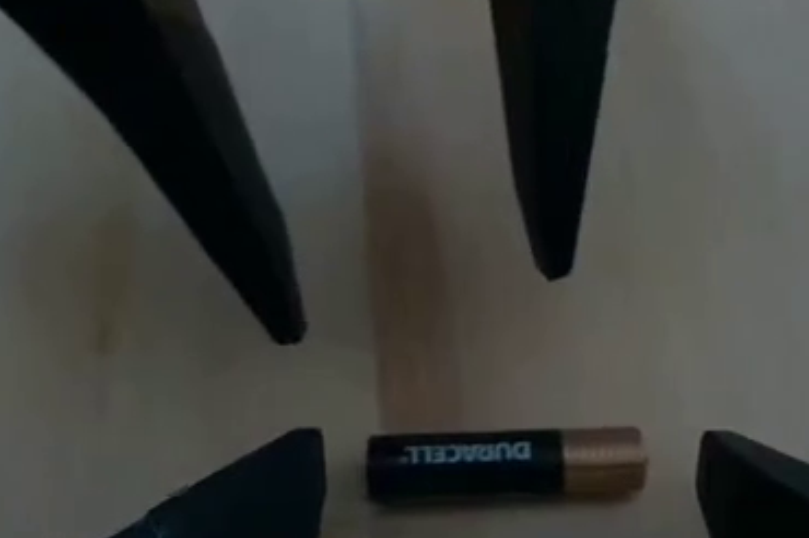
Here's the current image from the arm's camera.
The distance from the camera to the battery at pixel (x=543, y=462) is 11.2cm.
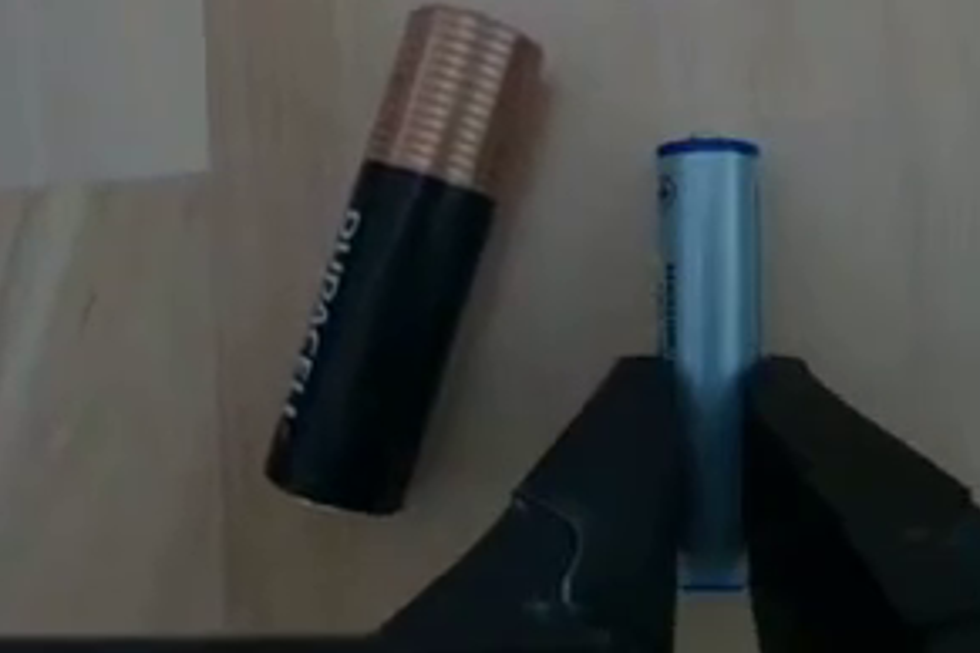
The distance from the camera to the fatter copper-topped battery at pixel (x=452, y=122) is 10.2cm.
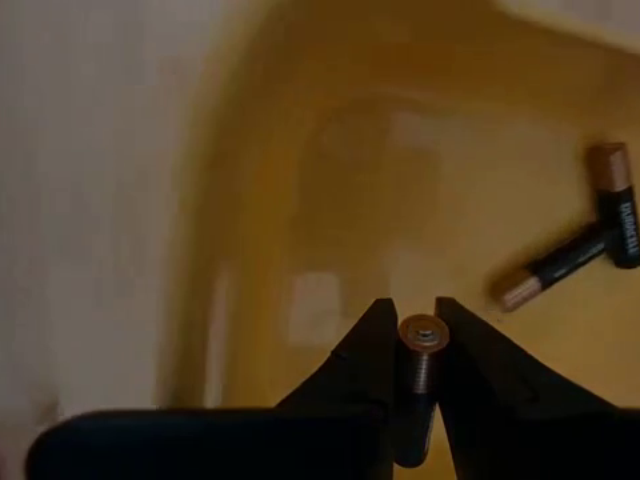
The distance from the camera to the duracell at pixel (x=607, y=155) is 13.6cm.
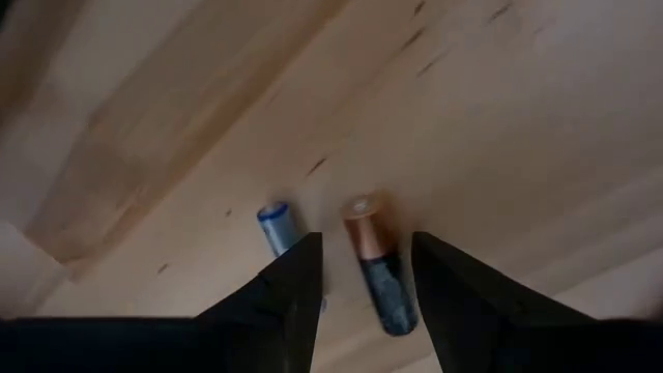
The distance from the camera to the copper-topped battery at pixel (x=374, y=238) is 10.5cm.
